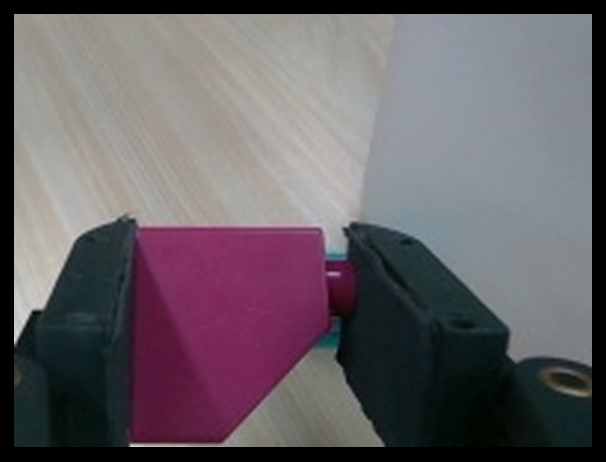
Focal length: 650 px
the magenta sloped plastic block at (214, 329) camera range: 3.6 inches.
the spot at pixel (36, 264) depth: 8.8 inches.
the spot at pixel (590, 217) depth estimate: 5.0 inches.
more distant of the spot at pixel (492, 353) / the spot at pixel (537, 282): The spot at pixel (537, 282).
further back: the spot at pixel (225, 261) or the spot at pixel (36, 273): The spot at pixel (36, 273).
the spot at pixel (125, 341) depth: 3.2 inches.
